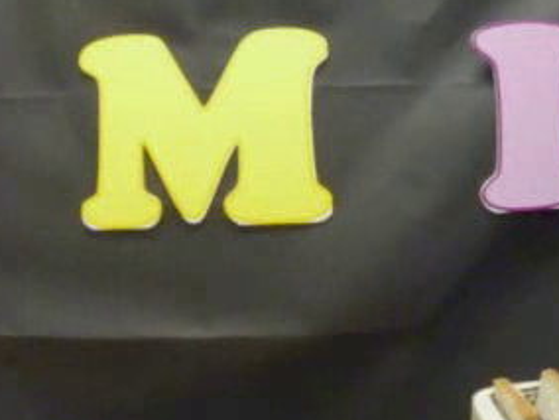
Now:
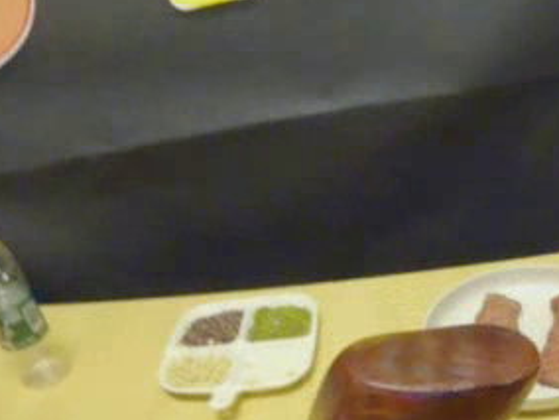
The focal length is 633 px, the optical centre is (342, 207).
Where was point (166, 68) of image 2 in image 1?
[71, 271]
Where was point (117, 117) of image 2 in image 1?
[20, 307]
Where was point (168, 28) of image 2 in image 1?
[79, 238]
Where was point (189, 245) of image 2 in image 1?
out of view
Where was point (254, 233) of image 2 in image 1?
out of view
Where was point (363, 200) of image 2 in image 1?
[219, 411]
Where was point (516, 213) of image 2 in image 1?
out of view
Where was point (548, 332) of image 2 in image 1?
out of view
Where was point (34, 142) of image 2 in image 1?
out of view
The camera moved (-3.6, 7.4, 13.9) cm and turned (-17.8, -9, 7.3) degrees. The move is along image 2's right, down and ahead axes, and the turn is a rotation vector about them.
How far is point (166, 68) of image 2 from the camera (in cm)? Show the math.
In image 1: (71, 271)
Lens distortion: too large to triangulate
Depth by eye ≈ 76.3 cm
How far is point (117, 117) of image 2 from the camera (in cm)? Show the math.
In image 1: (20, 307)
Lens distortion: too large to triangulate
Depth by eye ≈ 77.7 cm
